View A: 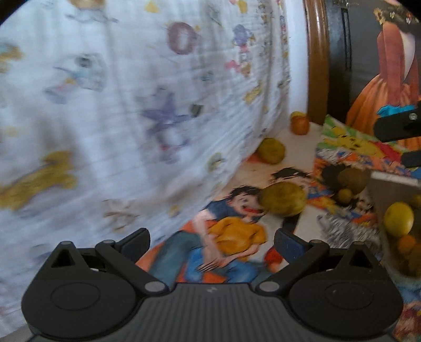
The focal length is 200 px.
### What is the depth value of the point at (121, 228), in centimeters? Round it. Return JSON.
{"result_cm": 16}

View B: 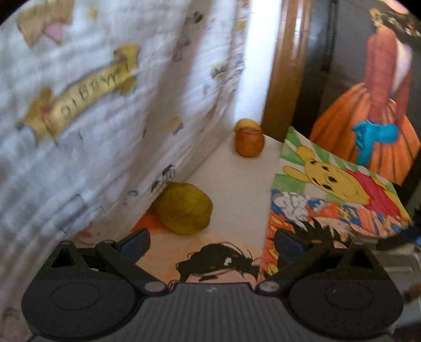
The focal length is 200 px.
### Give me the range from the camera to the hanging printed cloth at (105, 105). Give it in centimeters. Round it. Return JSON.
{"result_cm": 8}

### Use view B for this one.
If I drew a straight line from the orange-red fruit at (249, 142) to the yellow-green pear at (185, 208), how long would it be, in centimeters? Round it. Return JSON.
{"result_cm": 22}

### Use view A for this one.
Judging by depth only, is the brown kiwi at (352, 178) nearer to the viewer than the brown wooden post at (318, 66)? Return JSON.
{"result": true}

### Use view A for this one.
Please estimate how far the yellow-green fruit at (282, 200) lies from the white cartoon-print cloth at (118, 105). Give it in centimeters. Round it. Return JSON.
{"result_cm": 23}

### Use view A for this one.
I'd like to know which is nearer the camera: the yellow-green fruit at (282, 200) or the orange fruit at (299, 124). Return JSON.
{"result": "yellow-green fruit"}

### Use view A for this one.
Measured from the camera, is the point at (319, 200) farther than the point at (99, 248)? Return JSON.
{"result": true}

